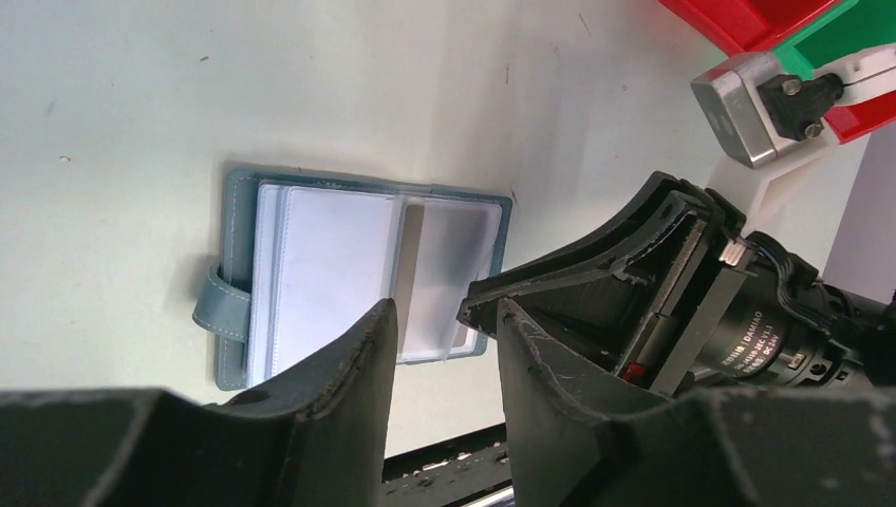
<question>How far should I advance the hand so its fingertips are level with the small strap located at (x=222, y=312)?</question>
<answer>~0.022 meters.</answer>
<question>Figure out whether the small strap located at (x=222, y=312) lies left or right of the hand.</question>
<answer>Left.</answer>
